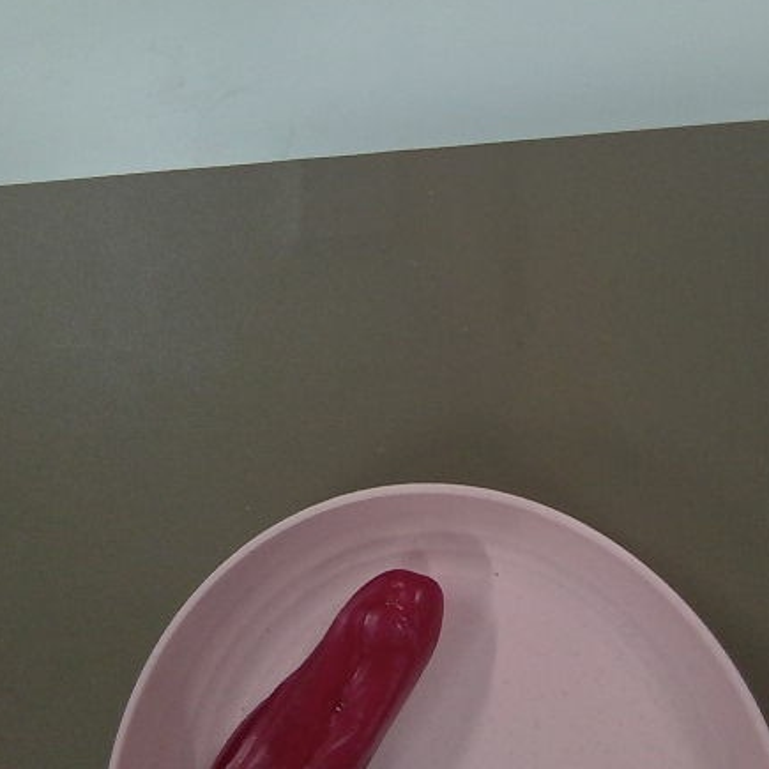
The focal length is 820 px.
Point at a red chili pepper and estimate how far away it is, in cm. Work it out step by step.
Pixel: (345, 683)
Edges: (306, 659), (385, 729)
Span in the image = √((385 − 306)² + (729 − 659)²) = 106 px
True span ≈ 3.1 cm
Depth = focal length × true span / span in the image = 820 × 3.1 / 106 = 24.0 cm
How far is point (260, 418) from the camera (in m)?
0.301
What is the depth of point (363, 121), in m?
0.428
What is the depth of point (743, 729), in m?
0.217
